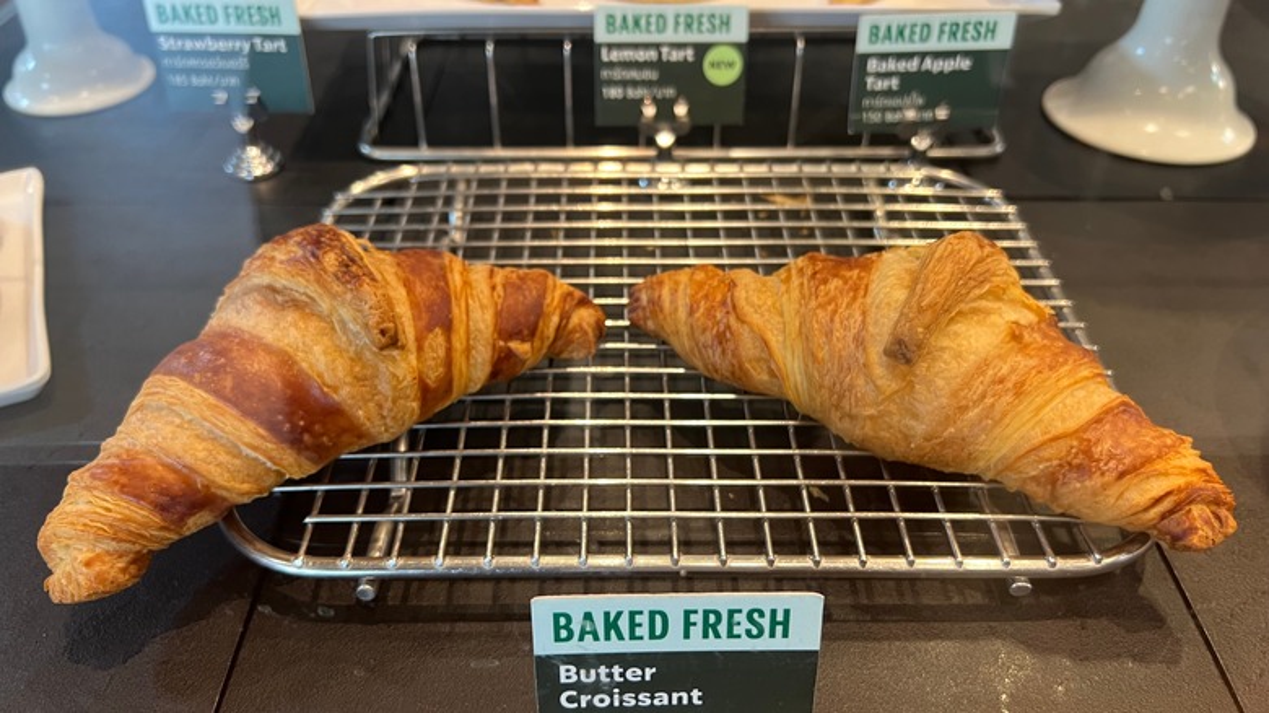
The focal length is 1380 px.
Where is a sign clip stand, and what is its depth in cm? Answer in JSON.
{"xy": [252, 144], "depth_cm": 56.2}
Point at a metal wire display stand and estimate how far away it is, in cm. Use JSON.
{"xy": [661, 415], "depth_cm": 44.6}
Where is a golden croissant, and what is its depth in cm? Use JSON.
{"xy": [942, 380], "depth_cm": 38.9}
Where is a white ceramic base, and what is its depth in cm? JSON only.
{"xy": [1147, 129], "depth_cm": 57.5}
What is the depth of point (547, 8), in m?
0.510
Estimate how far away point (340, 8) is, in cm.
51.4
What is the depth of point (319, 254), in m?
0.395
